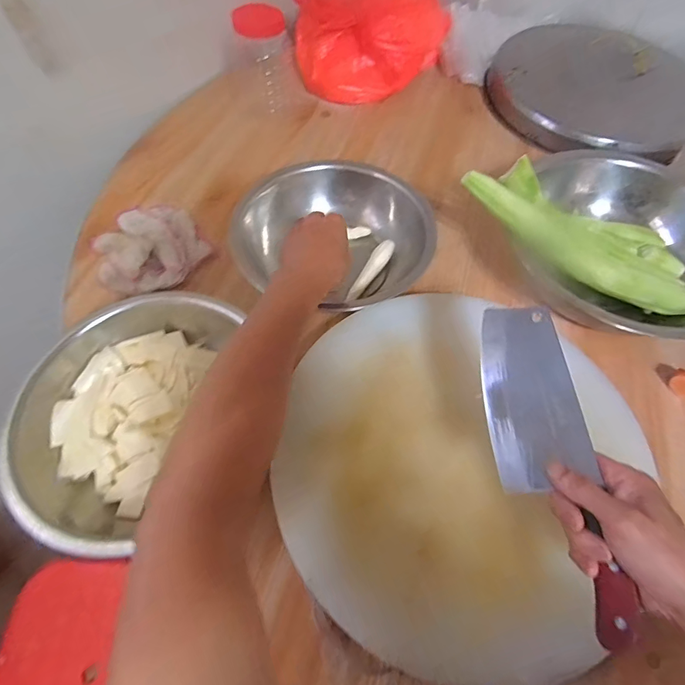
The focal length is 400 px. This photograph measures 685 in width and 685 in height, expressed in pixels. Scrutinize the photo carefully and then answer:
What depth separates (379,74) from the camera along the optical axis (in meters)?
0.78

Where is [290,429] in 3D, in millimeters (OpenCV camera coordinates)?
(-56, 95, 435)

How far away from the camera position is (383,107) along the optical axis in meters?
0.81

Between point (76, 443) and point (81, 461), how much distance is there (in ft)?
0.07

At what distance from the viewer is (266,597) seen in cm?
39.1

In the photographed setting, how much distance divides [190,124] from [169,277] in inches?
14.48

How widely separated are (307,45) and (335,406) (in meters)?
0.75

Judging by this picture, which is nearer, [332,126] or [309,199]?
[309,199]

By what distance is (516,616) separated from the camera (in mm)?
373

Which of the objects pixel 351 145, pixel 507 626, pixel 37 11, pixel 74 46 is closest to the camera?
pixel 507 626

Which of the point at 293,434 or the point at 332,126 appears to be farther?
the point at 332,126

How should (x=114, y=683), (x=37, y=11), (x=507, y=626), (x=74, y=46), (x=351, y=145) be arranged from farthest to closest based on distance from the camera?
(x=351, y=145), (x=74, y=46), (x=37, y=11), (x=507, y=626), (x=114, y=683)

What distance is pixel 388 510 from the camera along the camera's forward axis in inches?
16.69

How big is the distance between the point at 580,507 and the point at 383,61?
82.0 cm

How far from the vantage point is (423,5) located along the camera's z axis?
0.80m

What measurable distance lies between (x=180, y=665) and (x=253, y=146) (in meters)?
0.77

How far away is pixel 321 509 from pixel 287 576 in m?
0.07

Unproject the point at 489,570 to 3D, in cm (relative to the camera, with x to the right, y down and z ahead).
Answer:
(14.6, 22.7, 39.8)

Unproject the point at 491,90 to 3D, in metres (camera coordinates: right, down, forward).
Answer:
(0.307, -0.521, 0.826)

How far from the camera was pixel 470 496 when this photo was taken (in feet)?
1.42

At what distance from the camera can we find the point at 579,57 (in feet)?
2.90

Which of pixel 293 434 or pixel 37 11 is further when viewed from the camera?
pixel 37 11

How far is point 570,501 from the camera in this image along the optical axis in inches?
12.97
